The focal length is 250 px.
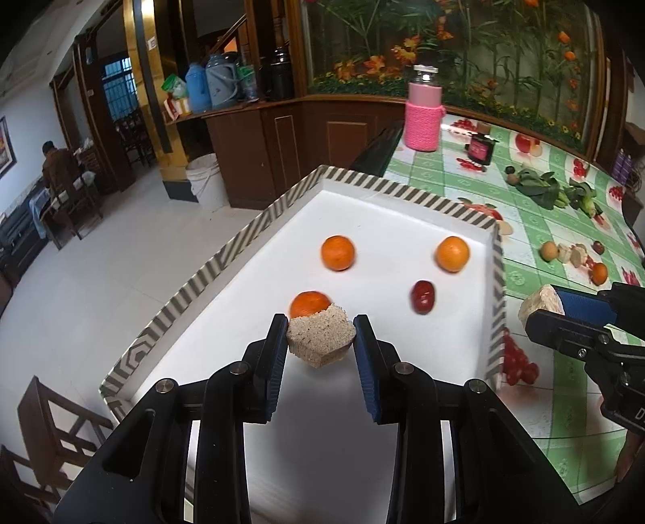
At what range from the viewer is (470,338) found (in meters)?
0.17

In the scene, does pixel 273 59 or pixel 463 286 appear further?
pixel 273 59

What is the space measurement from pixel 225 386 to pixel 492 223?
0.28 m

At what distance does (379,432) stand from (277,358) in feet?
0.32

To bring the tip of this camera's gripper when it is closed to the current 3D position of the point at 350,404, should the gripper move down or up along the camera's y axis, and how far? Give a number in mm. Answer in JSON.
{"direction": "down", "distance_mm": 58}

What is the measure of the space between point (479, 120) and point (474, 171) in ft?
3.00

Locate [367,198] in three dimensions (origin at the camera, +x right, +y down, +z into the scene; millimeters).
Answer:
(57, -78, 291)

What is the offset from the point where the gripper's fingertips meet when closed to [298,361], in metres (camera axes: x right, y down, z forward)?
(-0.015, 0.035, 0.035)

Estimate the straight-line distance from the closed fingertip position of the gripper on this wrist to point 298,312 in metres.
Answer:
0.04

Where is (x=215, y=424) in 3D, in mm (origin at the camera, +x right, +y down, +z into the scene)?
(-28, 44, 53)

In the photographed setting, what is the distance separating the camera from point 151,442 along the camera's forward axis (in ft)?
0.13

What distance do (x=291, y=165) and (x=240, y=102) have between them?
527 mm

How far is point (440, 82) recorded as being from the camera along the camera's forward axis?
937 mm

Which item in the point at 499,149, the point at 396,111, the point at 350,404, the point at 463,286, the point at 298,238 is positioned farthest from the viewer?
the point at 396,111

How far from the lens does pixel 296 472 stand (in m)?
0.11

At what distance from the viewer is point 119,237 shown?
5.515ft

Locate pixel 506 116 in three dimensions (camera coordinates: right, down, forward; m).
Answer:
(0.994, -0.783, 0.863)

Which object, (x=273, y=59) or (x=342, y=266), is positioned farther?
(x=273, y=59)

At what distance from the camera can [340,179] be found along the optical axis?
0.965 feet

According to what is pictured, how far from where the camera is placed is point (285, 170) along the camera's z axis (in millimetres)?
1472

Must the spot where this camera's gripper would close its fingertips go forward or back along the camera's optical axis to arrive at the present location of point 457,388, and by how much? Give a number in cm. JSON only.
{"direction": "back", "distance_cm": 6.1}

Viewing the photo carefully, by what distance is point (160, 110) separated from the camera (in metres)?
1.33

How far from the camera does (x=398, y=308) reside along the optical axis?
0.19 metres

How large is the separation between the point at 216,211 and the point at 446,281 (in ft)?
5.93

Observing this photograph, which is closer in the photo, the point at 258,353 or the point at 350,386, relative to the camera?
the point at 258,353

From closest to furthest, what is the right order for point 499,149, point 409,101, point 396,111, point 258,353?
point 258,353
point 409,101
point 499,149
point 396,111

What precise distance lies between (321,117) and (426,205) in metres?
1.24
